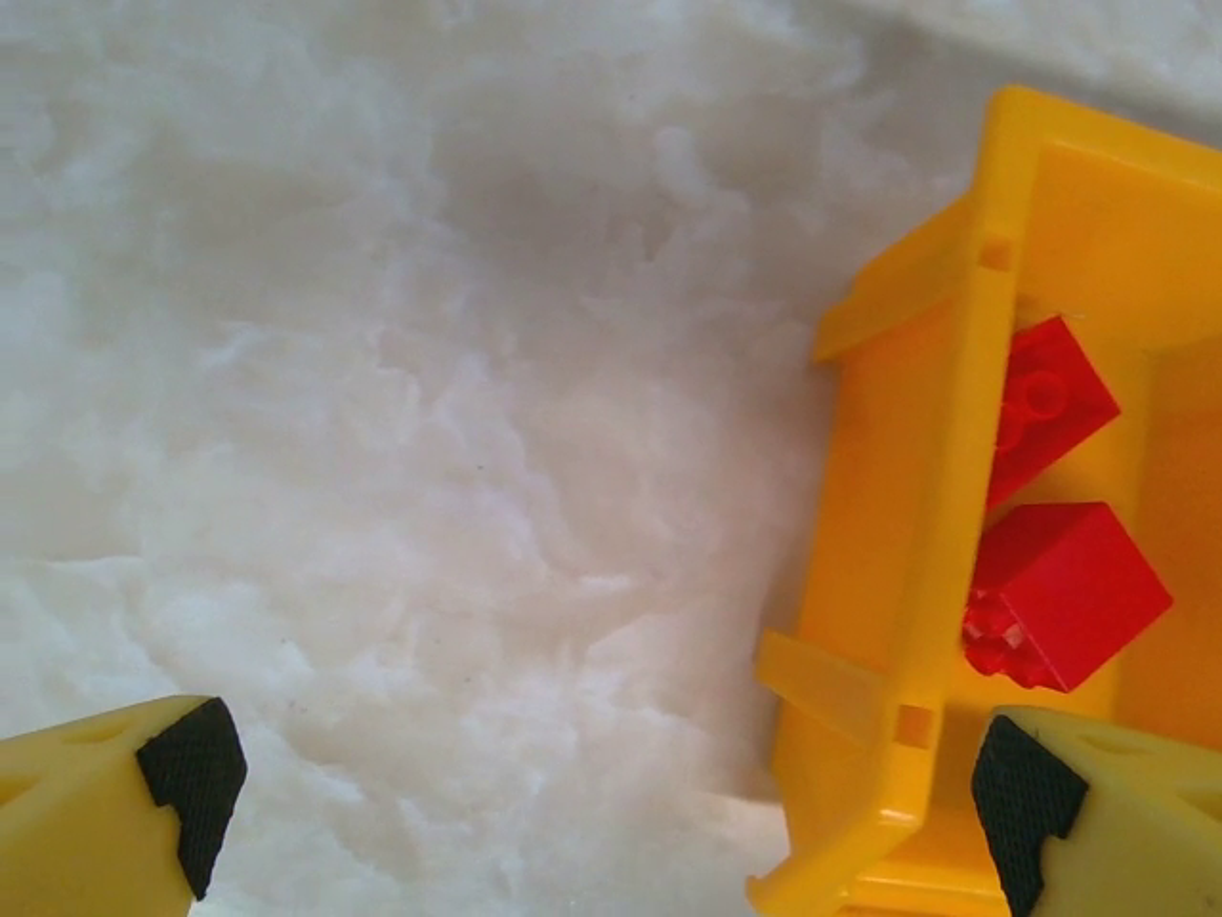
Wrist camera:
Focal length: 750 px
Query: Tell me how wide the red lego at x=1066, y=591 is. Report lengths in centimeters.
Result: 5.1 cm
